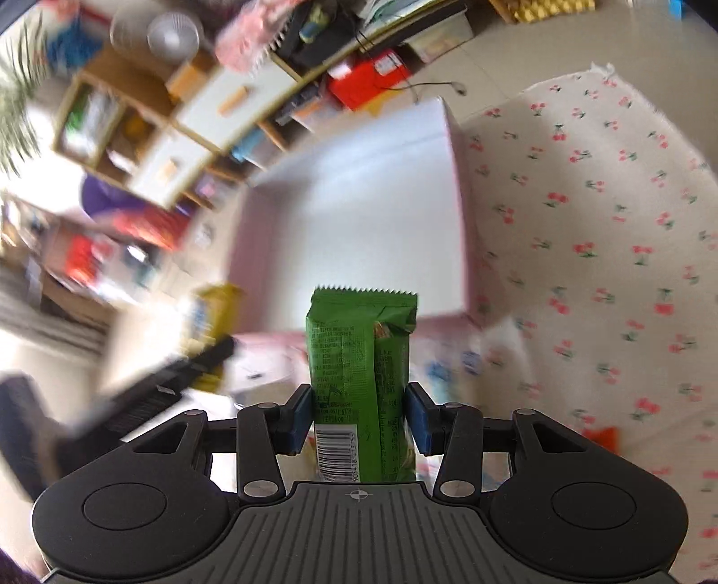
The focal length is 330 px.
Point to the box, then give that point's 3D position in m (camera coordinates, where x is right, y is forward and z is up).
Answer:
(359, 216), at (-0.001, 0.303, 0.087)

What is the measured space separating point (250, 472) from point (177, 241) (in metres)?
1.611

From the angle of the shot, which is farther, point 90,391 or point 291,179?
point 90,391

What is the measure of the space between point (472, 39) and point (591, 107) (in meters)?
0.847

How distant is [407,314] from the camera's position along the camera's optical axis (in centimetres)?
11.9

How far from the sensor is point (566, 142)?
0.661 feet

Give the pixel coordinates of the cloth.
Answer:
(606, 225)

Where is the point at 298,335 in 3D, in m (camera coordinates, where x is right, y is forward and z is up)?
(-0.047, 0.250, -0.019)

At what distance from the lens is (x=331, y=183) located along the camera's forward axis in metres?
0.336

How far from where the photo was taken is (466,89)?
685 mm

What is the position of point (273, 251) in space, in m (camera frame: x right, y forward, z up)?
(-0.096, 0.362, 0.065)

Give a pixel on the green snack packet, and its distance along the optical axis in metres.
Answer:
(361, 360), 0.117 metres

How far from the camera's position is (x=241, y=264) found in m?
0.353

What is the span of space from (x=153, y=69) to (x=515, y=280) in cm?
118.1

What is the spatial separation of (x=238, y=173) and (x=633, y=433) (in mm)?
1339

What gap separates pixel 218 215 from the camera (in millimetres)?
1242

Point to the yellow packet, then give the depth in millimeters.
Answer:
(220, 306), 238 millimeters

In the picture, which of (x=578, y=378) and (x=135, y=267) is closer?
(x=578, y=378)

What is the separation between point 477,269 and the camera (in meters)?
0.225

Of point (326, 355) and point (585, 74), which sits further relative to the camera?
point (585, 74)

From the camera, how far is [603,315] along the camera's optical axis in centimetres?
16.5
